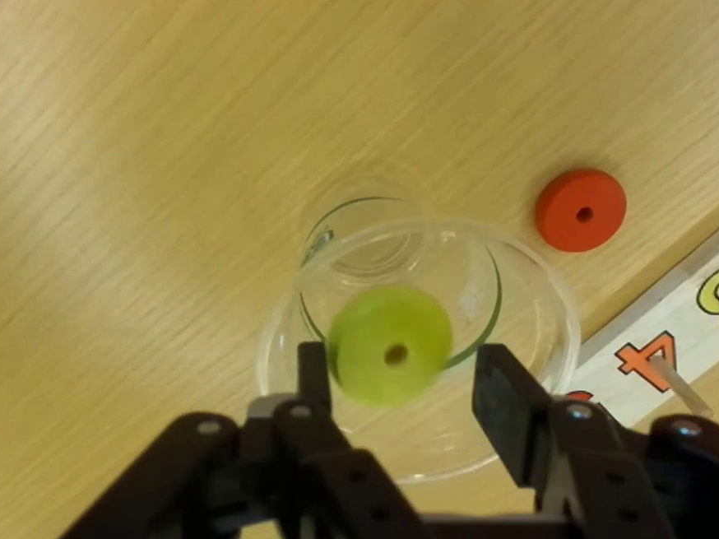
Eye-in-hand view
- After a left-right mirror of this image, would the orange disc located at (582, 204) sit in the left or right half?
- Left
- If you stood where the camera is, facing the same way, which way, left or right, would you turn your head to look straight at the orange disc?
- Right
